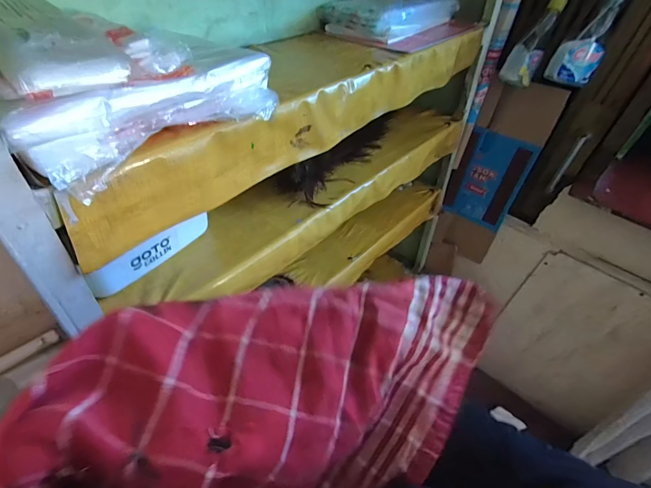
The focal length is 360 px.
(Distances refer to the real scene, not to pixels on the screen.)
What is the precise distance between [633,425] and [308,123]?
4.476 feet

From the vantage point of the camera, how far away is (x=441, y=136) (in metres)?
0.844

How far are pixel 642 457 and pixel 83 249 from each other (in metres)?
1.603

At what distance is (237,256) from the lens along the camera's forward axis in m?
0.524

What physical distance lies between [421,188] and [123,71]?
2.901 feet

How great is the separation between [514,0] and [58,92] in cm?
89.6

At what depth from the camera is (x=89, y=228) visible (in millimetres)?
297

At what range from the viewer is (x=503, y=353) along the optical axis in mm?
1306

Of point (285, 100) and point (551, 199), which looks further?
point (551, 199)

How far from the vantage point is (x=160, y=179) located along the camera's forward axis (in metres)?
0.328

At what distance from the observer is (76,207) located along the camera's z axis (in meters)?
0.283

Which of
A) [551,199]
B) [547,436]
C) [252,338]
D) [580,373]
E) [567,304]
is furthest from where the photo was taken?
[547,436]

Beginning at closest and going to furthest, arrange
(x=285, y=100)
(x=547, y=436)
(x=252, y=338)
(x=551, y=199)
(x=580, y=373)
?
(x=252, y=338)
(x=285, y=100)
(x=551, y=199)
(x=580, y=373)
(x=547, y=436)

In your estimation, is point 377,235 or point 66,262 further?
point 377,235

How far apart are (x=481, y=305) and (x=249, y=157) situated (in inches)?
11.17

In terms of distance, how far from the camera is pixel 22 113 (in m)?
0.235

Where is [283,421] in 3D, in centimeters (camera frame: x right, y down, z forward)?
(-2.7, 11.5, 23.7)

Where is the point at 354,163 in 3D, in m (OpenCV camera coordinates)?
(0.053, -0.154, 0.676)

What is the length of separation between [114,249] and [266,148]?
0.644 ft

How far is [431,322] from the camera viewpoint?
30.9 cm

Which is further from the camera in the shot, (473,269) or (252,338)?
(473,269)

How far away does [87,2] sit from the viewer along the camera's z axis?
0.390 m

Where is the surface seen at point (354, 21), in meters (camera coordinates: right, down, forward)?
(0.051, -0.403, 0.630)
